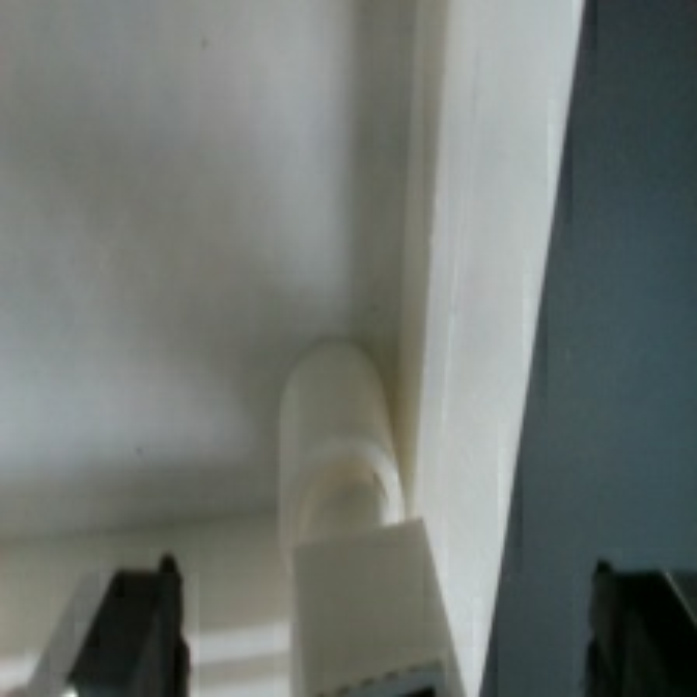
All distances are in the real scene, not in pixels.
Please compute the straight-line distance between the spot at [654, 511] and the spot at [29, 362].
25.5 centimetres
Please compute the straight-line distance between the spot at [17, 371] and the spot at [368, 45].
11.2 centimetres
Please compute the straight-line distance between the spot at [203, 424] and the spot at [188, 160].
4.1 centimetres
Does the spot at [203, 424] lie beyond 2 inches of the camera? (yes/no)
yes
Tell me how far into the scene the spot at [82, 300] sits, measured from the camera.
14.5 centimetres
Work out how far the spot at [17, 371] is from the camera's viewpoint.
14.1 centimetres
